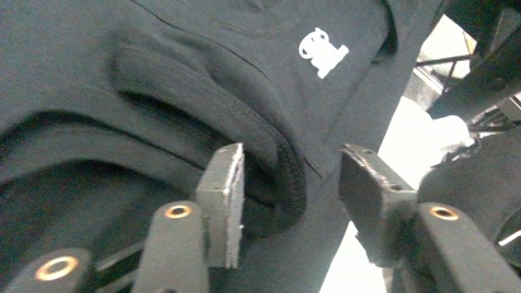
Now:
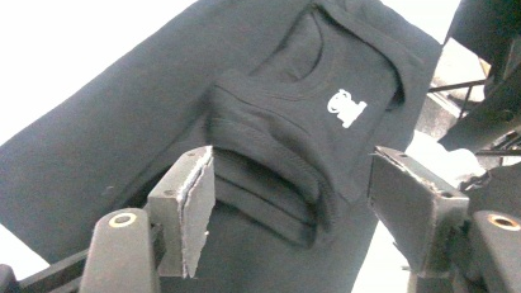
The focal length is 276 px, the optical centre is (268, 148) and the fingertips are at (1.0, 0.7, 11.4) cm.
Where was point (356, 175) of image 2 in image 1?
[332, 140]
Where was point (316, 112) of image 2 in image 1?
[282, 54]
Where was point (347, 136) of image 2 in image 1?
[323, 89]
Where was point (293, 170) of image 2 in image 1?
[243, 127]
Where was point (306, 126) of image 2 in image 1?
[267, 70]
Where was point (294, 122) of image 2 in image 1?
[251, 63]
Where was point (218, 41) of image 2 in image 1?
out of view
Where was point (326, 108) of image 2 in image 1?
[296, 51]
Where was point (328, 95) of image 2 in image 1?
[300, 34]
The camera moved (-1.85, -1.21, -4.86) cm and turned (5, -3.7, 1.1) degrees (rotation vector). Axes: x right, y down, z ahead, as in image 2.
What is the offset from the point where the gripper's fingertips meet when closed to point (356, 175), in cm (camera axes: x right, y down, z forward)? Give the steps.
Same point in image 1: (332, 140)
Lens distortion: small
Without the rotation = (332, 140) rotated by (-5, 3.7, -1.1) degrees = (351, 163)
Disparity in y = 163 - 175 = -12 px
Pixels from centre = 163 - 148 = 15 px
Depth = (focal length * move down - pixels from centre * move ahead) / disparity = (276 * (-1.21) - 15 * (-4.86)) / (-12) = (-333.96 - (-72.9)) / (-12) = -261.06 / (-12) = 21.8 cm
Right of the camera = (x - centre x) * depth / focal length = (356 - 268) * 21.8 / 276 = 7.0 cm
Down from the camera = (y - centre y) * depth / focal length = (175 - 148) * 21.8 / 276 = 2.1 cm
From the fingertips = (right, down, depth) - fingertips = (7.0, 2.1, 21.8) - (1.0, 0.7, 11.4) = (6.0, 1.4, 10.4) cm
Would the fingertips close on that exact spot? no
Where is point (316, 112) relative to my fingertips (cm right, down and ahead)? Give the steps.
Same point in image 1: (282, 54)
Lens distortion: small
Without the rotation = (282, 54) rotated by (-5, 3.7, -1.1) degrees = (298, 79)
Disparity in y = 79 - 112 = -33 px
Pixels from centre = 79 - 148 = -69 px
Depth = (focal length * move down - pixels from centre * move ahead) / disparity = (276 * (-1.21) - (-69) * (-4.86)) / (-33) = (-333.96 - 335.34) / (-33) = -669.3 / (-33) = 20.3 cm
Right of the camera = (x - centre x) * depth / focal length = (316 - 268) * 20.3 / 276 = 3.5 cm
Down from the camera = (y - centre y) * depth / focal length = (112 - 148) * 20.3 / 276 = -2.6 cm
From the fingertips = (right, down, depth) - fingertips = (3.5, -2.6, 20.3) - (1.0, 0.7, 11.4) = (2.5, -3.3, 8.9) cm
Would the fingertips close on that exact spot? no
